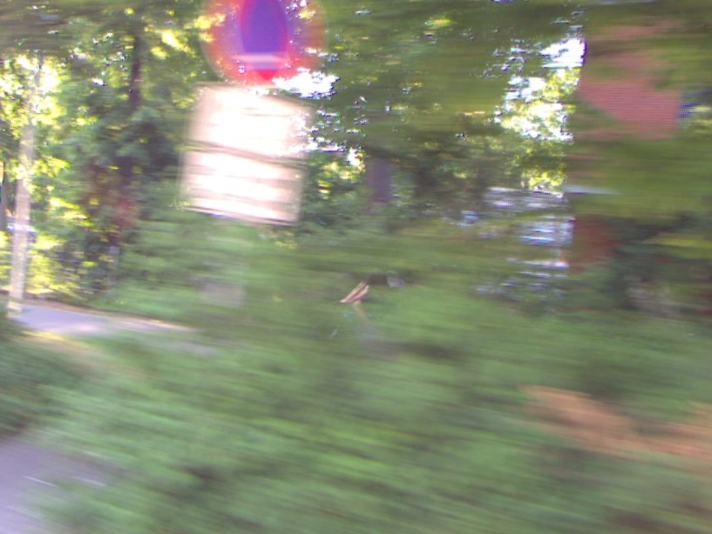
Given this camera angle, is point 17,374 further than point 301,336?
Yes

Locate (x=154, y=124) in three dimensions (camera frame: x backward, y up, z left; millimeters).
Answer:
(-20018, 3267, 4778)

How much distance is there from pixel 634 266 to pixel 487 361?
41.6 ft

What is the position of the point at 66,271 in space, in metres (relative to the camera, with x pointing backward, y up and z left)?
(-20.24, -0.09, 7.08)

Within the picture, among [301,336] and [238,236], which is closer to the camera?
[238,236]

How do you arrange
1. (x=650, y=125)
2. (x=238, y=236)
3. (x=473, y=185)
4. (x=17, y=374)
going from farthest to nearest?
(x=473, y=185) > (x=17, y=374) > (x=650, y=125) > (x=238, y=236)

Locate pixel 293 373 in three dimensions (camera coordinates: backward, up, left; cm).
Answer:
(-429, -51, 32)

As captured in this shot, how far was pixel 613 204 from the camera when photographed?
5.00 metres

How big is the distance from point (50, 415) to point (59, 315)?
1019 cm

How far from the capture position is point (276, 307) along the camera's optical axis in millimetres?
4657

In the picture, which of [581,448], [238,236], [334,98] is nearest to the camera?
[238,236]

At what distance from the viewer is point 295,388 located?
4.37 m

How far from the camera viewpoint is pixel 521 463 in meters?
4.44

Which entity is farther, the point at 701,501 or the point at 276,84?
the point at 276,84

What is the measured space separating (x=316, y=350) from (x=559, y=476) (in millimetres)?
1610

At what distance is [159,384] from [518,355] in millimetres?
1908

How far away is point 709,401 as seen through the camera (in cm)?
431

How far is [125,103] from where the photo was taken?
830 inches

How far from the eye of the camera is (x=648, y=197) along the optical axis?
16.5 feet

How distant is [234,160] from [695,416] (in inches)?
101

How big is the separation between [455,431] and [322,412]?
2.62 ft

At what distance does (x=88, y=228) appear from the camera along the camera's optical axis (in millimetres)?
19369

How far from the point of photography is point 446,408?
4.75m
